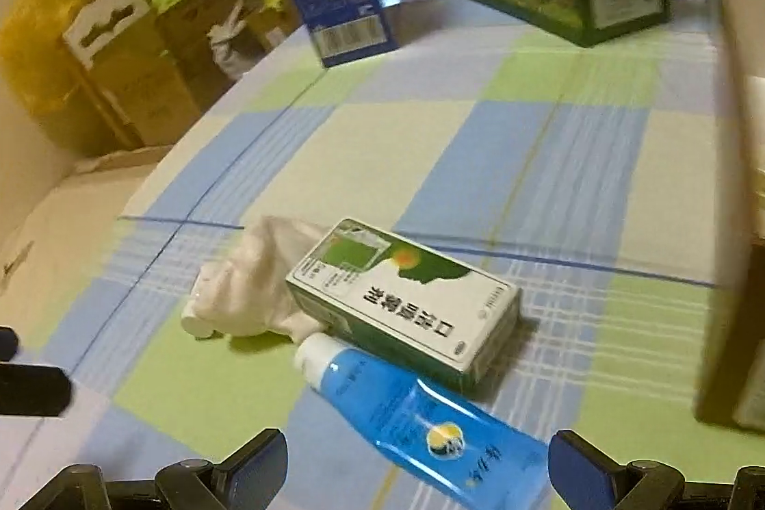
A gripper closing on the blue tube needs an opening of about forty-two millimetres.
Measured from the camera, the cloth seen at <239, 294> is two hundred eighty-one millimetres away.
